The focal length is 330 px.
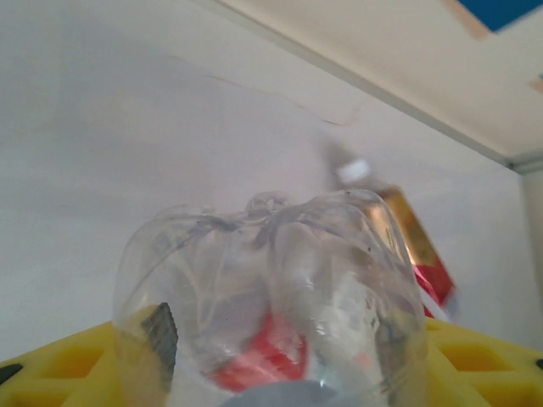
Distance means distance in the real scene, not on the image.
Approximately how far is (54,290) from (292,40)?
1.096 feet

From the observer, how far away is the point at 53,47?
235 millimetres

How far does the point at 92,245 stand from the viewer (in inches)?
8.75

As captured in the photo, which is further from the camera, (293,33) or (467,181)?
(467,181)

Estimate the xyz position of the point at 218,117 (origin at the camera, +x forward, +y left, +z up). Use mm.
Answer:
(298, 48, 76)

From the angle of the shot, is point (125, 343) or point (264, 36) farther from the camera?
point (264, 36)

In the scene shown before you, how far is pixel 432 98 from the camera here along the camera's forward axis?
48.9cm

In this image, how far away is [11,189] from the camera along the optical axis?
204 millimetres

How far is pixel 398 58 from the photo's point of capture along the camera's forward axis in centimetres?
41.2

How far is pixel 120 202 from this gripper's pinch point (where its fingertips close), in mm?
185

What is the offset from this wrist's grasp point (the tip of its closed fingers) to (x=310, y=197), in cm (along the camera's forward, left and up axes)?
(24.3, -3.7, 4.1)

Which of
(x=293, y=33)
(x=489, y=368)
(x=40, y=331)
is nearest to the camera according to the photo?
(x=489, y=368)

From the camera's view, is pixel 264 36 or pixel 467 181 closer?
pixel 264 36

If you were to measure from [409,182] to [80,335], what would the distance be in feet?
1.412

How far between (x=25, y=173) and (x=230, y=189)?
145 mm

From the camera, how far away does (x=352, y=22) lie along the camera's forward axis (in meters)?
0.362

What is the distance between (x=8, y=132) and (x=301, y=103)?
0.257m

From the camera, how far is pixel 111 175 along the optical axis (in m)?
0.238

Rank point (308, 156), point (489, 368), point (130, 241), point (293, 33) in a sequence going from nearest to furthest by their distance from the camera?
point (489, 368)
point (130, 241)
point (308, 156)
point (293, 33)

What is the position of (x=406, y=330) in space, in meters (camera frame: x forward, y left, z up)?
(0.076, -0.031, -0.029)

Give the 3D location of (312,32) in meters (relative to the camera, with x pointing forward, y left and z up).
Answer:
(0.378, -0.046, 0.194)

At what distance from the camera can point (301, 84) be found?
1.199 ft

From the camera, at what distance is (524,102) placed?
1.605 feet

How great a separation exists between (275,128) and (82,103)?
0.168m

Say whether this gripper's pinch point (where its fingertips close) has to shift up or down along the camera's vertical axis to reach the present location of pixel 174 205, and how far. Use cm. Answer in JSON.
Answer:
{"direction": "up", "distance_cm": 3.3}

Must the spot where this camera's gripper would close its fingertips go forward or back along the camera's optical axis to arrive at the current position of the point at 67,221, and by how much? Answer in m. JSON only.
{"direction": "forward", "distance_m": 0.123}

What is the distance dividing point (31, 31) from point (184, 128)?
0.393 feet
